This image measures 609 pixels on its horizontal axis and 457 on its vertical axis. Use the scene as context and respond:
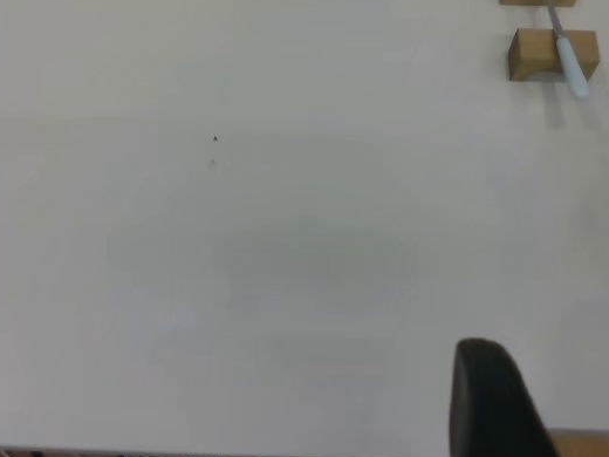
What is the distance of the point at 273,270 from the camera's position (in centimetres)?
50.9

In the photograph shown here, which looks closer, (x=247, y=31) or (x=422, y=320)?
(x=422, y=320)

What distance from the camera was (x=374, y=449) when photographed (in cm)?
45.4

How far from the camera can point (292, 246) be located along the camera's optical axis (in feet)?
1.694

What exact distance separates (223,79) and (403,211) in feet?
0.607

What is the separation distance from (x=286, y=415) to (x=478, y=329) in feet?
0.464

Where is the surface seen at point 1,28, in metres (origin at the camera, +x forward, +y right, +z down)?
(0.609, -0.253, -0.167)

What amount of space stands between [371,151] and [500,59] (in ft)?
0.457

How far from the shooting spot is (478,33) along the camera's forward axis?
59.9 centimetres

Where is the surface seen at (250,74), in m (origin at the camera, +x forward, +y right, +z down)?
(0.585, -0.044, -0.126)

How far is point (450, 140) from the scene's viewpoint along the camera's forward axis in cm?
55.4

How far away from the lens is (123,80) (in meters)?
0.584

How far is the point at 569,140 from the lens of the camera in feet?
1.809

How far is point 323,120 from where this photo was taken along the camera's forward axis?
1.851ft

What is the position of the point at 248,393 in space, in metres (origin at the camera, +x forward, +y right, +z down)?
(0.471, -0.036, 0.108)

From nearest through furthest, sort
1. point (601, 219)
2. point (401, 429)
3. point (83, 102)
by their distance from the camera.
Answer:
point (401, 429)
point (601, 219)
point (83, 102)

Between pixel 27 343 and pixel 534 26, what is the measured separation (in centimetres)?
46.5

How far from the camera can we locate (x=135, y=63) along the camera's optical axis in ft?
1.940

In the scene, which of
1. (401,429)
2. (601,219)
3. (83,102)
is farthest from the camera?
(83,102)

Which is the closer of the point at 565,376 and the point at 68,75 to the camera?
the point at 565,376

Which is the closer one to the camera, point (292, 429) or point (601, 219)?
point (292, 429)

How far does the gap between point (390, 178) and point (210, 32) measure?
20.3 centimetres
